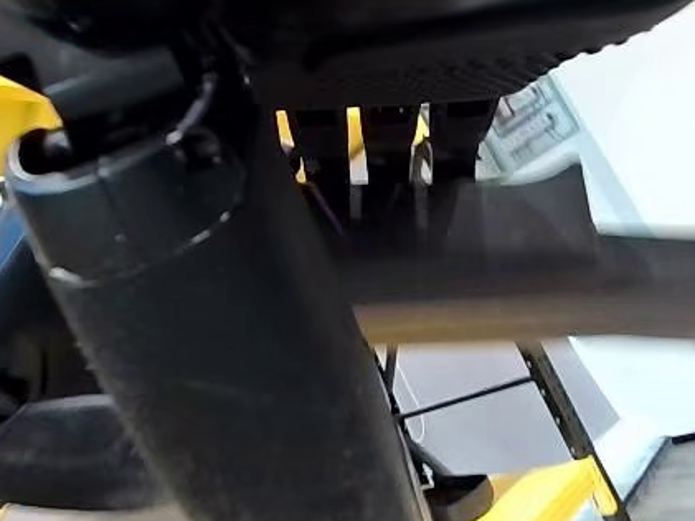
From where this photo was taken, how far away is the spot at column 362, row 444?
2.9 in

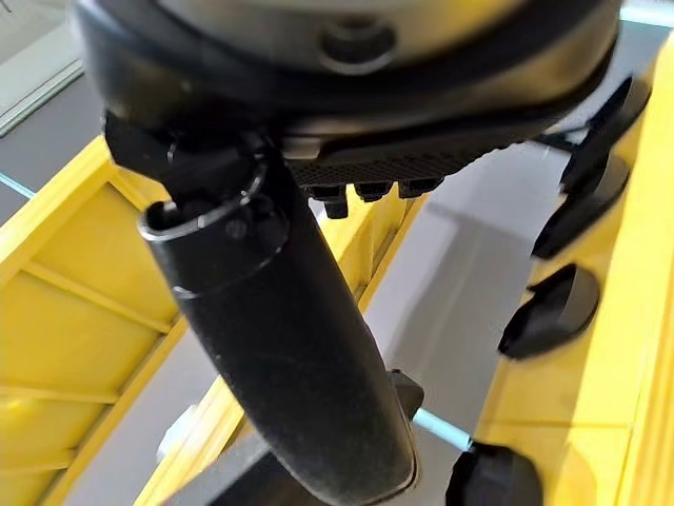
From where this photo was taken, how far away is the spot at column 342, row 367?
2.7 in

